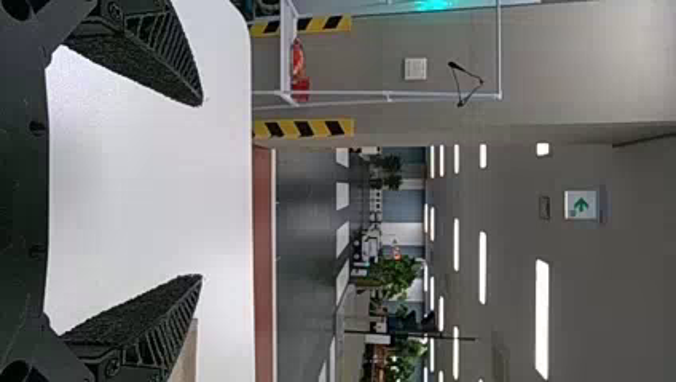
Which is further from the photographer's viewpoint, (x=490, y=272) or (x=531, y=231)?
(x=490, y=272)

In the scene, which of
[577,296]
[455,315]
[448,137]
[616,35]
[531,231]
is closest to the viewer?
[616,35]

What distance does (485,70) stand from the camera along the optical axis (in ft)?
6.441

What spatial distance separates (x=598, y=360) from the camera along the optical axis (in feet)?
9.156

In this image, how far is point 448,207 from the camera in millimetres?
8671

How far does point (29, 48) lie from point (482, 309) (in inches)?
278.96

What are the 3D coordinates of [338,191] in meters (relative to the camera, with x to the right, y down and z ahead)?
(0.013, 0.044, 6.917)

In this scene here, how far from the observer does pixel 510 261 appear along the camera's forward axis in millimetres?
4864

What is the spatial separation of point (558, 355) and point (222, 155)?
4.162 metres

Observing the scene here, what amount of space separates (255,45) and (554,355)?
4.017 metres

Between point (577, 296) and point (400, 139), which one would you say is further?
point (577, 296)

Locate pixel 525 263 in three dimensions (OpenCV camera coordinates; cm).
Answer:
(236.6, 93.6, 433.9)

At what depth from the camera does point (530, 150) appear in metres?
4.195

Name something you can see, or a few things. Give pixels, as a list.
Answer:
- towel (188, 350)

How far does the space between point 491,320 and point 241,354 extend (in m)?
6.147

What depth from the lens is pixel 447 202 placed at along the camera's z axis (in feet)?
28.467

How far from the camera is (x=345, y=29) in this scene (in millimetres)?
2094

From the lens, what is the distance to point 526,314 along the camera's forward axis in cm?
425.8
